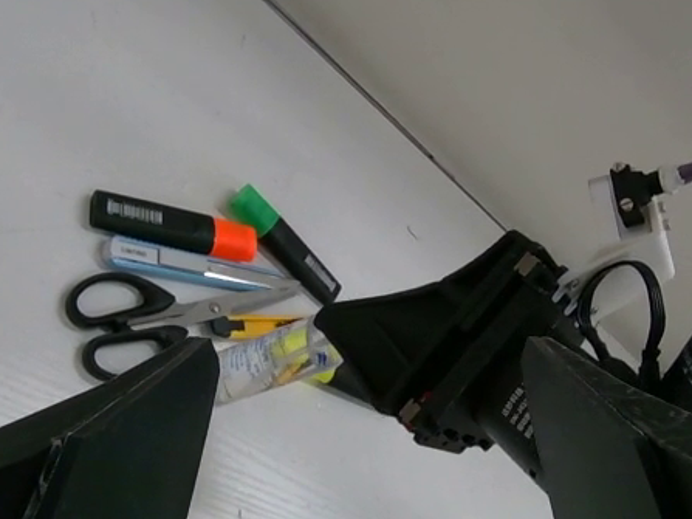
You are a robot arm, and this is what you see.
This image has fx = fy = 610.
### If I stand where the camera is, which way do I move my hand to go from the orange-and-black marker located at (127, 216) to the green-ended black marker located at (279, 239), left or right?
right

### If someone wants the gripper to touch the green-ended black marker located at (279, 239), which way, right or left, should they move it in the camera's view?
left

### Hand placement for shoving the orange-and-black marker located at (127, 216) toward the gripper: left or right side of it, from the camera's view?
left

